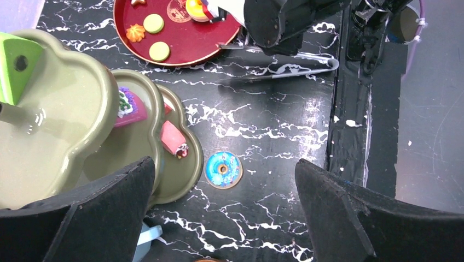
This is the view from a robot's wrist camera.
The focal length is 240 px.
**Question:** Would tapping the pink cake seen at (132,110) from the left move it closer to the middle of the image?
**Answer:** Yes.

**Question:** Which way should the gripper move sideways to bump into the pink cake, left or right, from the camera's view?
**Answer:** Left.

